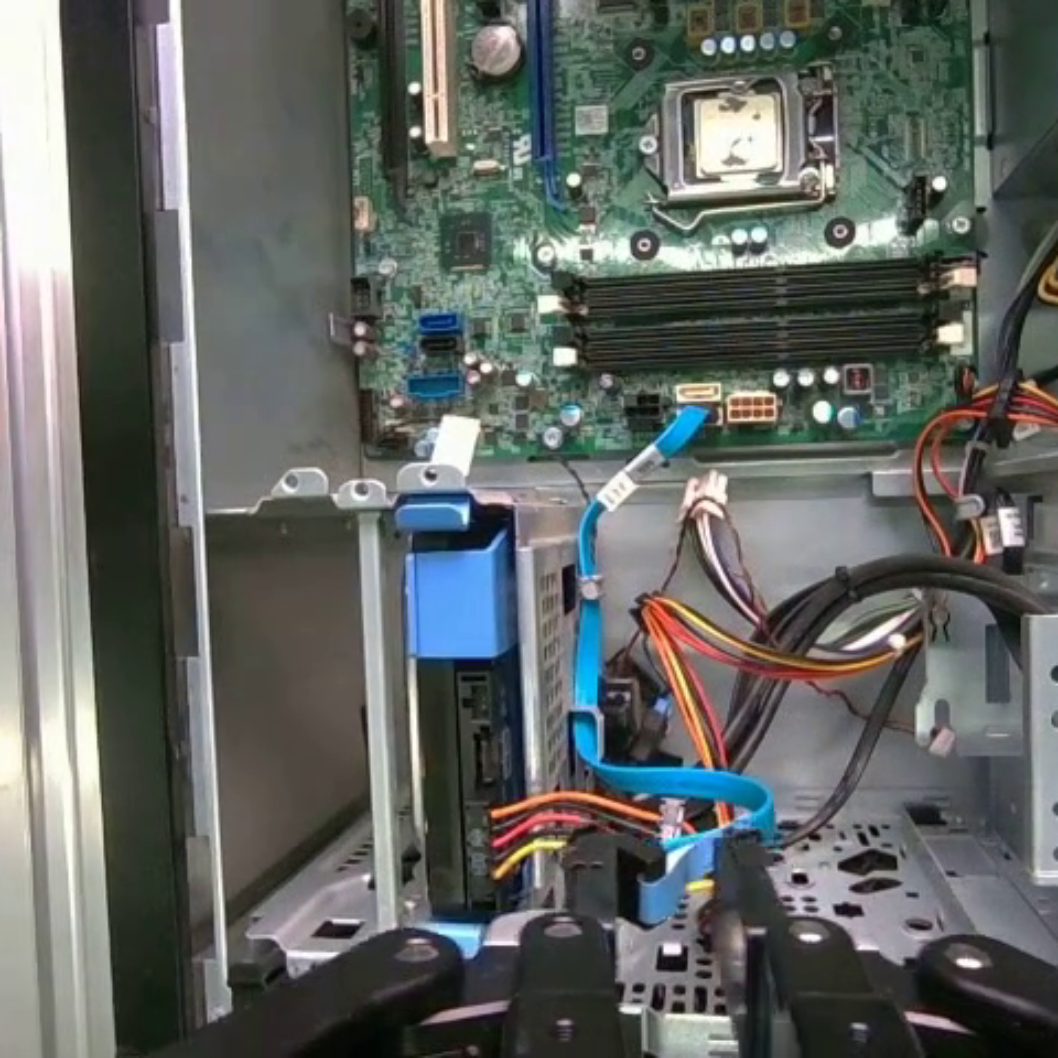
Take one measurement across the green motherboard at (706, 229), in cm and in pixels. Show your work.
Actual size ≈ 24.5 cm
Opposite edges: (353, 229), (973, 229)
Apparent size = 973 - 353 = 620 px
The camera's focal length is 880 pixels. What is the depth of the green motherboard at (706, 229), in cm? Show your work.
Depth = focal length × actual size / apparent size = 880 × 24.5 / 620 = 34.8 cm
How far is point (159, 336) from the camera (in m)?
0.212
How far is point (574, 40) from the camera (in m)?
0.348
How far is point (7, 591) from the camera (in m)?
0.409
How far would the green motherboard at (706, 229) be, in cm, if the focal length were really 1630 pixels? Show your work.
Depth = focal length × actual size / apparent size = 1630 × 24.5 / 620 = 64.4 cm
